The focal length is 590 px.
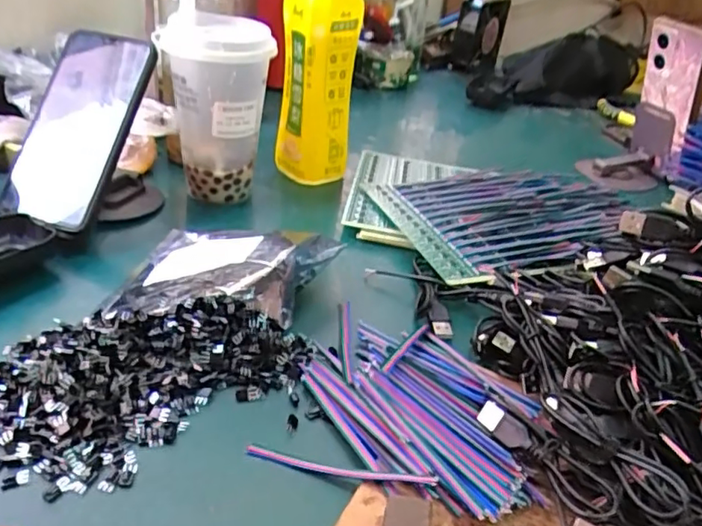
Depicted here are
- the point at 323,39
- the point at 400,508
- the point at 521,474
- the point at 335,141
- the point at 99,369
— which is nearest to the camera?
the point at 400,508

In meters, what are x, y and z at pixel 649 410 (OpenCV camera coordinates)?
(0.145, 0.072, 0.291)

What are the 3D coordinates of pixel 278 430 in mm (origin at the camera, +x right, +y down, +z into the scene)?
(-38, 89, 314)

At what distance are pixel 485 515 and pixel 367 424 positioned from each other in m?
0.073

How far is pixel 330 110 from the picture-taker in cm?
54.0

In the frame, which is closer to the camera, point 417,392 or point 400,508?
point 400,508

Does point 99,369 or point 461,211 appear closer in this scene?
point 99,369

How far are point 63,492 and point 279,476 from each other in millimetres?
100

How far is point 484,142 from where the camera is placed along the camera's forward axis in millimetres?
869

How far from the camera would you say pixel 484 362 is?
1.242 ft

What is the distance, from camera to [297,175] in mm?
571

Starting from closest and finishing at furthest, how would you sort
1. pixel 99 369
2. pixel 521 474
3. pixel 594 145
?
pixel 521 474
pixel 99 369
pixel 594 145

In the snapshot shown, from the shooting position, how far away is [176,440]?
11.89 inches

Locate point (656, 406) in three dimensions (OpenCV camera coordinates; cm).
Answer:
(14.8, 7.0, 28.9)

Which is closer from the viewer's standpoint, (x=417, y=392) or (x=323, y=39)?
(x=417, y=392)

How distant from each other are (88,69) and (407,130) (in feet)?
1.698

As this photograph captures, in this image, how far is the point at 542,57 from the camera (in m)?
0.909

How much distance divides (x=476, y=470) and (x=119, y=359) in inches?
7.91

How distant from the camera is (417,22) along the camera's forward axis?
2.972ft

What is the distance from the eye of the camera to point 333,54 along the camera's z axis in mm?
508

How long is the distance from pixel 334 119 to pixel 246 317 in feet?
0.827

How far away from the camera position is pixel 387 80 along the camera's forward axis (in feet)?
2.882

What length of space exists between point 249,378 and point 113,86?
26.0cm
